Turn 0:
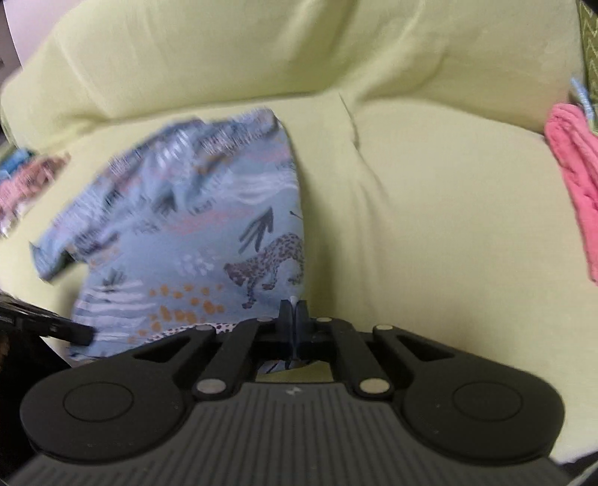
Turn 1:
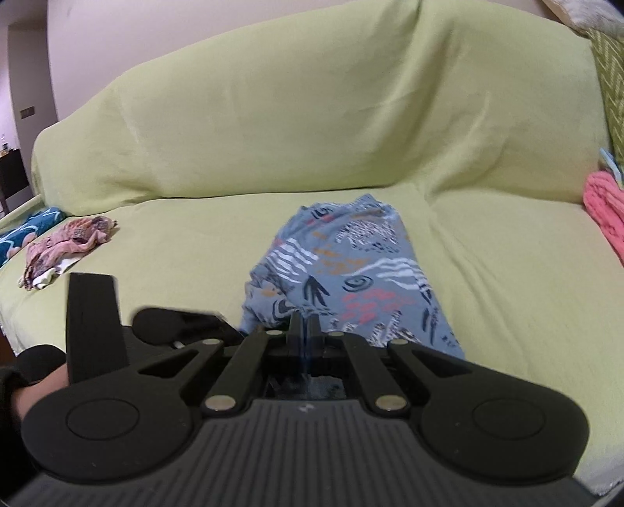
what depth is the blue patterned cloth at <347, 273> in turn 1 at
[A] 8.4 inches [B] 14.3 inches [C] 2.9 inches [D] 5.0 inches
B
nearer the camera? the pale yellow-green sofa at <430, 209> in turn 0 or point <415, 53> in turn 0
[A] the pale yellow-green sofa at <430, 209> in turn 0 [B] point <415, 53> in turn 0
A
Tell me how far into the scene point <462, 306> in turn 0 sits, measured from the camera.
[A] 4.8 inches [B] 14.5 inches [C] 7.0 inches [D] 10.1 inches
C
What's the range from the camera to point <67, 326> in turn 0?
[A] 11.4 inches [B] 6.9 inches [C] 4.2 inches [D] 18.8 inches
B
